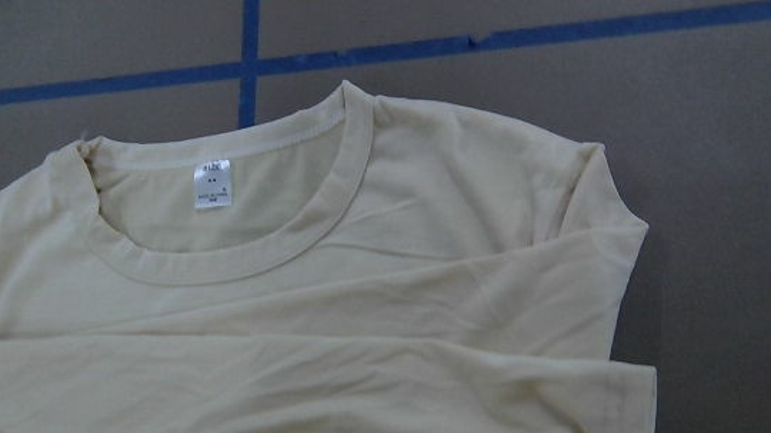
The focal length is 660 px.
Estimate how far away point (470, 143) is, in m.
0.33
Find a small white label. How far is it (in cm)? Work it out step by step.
Position in the image: (212, 176)
Edges: (210, 162), (215, 206)
Apparent size = √((215 − 210)² + (206 − 162)²) = 44 px
Actual size ≈ 2.5 cm
Depth = focal length × actual size / apparent size = 660 × 2.5 / 44 = 37.5 cm
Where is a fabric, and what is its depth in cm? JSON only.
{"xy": [349, 357], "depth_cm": 32.9}
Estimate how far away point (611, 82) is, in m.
0.33
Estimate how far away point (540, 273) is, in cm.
31.9
